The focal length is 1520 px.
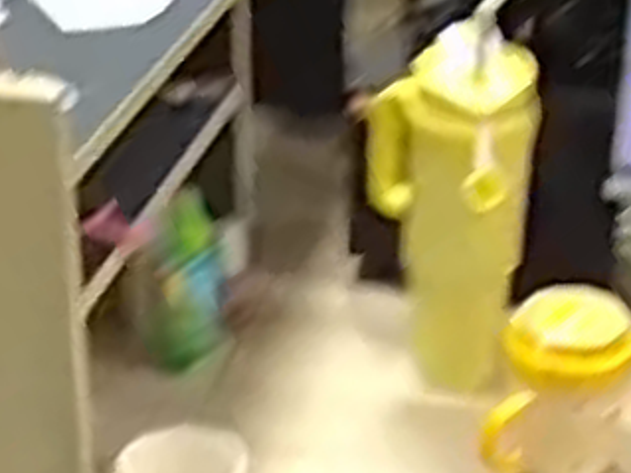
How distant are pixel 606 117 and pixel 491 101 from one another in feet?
0.317

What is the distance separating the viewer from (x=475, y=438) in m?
1.119

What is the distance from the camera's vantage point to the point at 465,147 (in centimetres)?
106.5

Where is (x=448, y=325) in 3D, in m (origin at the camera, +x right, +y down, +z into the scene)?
(0.102, 0.069, 1.172)

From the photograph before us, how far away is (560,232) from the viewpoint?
1.175m

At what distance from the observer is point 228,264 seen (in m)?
1.237

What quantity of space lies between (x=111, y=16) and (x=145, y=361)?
11.44 inches

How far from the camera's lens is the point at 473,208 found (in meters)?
1.086

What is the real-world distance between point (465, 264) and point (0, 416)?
372 mm

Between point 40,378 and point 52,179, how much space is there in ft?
0.453

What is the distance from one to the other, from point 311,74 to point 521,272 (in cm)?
50.0

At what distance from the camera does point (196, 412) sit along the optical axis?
1230 mm

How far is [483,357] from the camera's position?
3.898 ft

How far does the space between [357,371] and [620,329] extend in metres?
0.219

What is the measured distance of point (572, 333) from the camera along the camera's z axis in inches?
44.01

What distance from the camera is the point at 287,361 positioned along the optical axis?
1258 millimetres

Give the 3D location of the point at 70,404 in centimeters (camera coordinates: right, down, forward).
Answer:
(-14.4, 9.9, 92.6)

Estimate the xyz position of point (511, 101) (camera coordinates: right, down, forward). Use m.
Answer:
(0.141, -0.097, 1.090)
